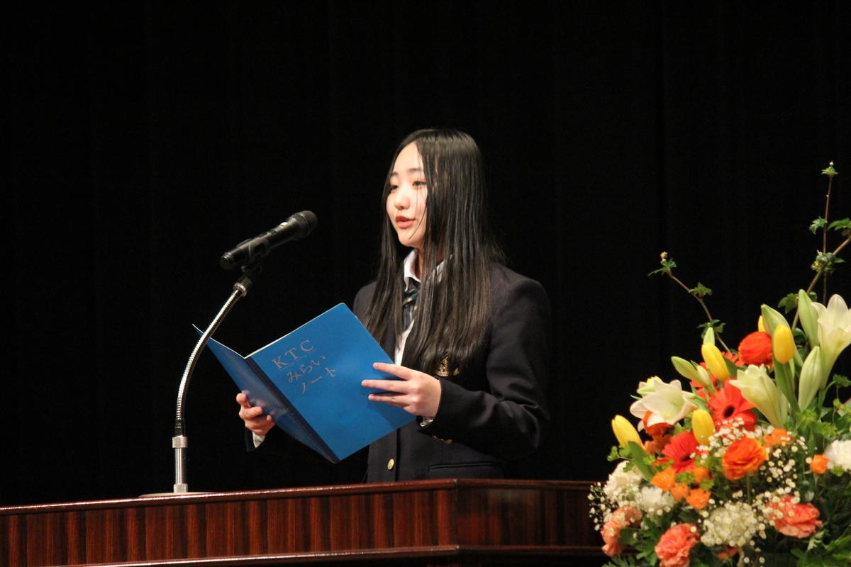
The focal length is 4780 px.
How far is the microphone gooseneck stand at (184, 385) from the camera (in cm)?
792.6
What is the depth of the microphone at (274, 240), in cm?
803.2
